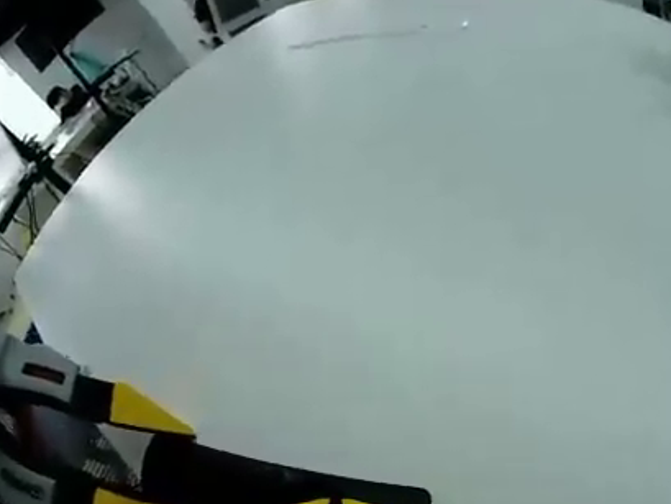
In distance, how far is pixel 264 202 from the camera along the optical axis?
25.9cm

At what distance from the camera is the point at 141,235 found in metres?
0.314

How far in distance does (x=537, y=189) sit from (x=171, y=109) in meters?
0.650

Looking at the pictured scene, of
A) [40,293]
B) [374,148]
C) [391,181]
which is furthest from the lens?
[40,293]

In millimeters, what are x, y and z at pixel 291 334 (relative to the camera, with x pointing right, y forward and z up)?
(-24, 179, -43)

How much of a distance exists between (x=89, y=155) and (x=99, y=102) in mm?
310

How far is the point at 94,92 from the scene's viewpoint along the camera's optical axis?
139.6 cm

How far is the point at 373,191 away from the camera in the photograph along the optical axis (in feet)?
0.739

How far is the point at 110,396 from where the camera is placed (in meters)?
0.135

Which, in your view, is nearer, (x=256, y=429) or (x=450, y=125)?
(x=256, y=429)

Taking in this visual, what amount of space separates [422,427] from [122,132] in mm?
889

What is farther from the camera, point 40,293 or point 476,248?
point 40,293

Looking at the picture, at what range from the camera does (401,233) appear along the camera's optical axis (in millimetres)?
195

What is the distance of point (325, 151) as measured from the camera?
10.78 inches

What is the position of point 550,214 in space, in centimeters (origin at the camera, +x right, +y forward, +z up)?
(12.1, 17.1, 2.8)

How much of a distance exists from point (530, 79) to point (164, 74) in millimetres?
4062

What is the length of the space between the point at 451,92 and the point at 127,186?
0.424 m

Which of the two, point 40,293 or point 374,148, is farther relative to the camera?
point 40,293

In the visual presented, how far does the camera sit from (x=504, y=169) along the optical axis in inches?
7.92

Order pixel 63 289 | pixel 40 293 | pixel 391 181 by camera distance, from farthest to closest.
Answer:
pixel 40 293 → pixel 63 289 → pixel 391 181

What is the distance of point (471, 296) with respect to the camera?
15.8cm

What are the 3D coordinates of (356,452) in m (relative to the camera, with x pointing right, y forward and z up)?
(0.010, 0.130, -0.085)

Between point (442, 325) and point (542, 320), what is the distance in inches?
1.92
